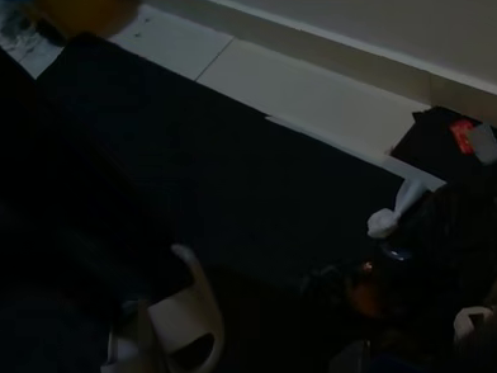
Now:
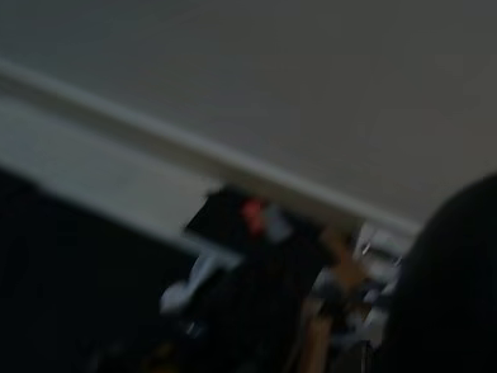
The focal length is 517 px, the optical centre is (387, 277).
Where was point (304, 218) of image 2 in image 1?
out of view
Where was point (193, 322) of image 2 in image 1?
[397, 247]
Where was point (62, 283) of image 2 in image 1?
[283, 205]
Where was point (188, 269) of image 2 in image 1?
[394, 191]
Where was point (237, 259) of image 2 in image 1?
[445, 181]
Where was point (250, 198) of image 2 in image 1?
[460, 118]
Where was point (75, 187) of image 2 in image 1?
[296, 113]
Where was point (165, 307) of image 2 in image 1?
[372, 229]
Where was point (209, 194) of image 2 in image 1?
[417, 115]
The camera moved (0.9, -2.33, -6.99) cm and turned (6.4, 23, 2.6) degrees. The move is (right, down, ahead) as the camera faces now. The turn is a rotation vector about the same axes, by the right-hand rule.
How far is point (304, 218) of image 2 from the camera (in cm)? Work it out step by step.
In image 1: out of view, so can't triangulate
Depth by eye ~ 87.0 cm
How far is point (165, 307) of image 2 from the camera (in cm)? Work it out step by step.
In image 1: (372, 229)
Lens distortion: small
With the camera's turn undone = (372, 229) rotated by (-6.4, -23, -2.6) degrees = (149, 292)
Disparity in x = 149 - 165 = -16 px
Pixels from centre = 149 - 387 = -238 px
Depth = (focal length * move right - pixels from centre * move ahead) / disparity = (517 * 0.9 - (-238) * (-6.99)) / (-16) = (465.3 - 1663.62) / (-16) = -1198.32 / (-16) = 74.9 cm
